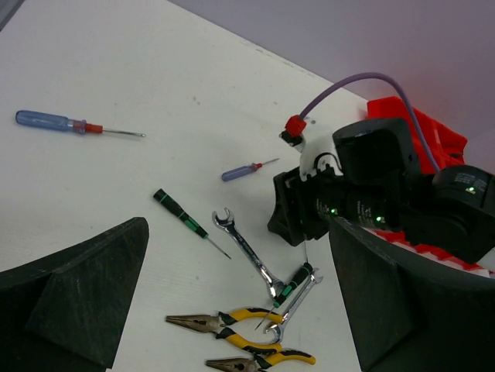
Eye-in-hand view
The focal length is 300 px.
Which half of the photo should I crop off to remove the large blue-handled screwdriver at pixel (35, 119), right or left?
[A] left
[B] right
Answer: A
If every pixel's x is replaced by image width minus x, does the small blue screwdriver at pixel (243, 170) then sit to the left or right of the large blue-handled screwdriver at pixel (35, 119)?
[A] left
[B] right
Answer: A
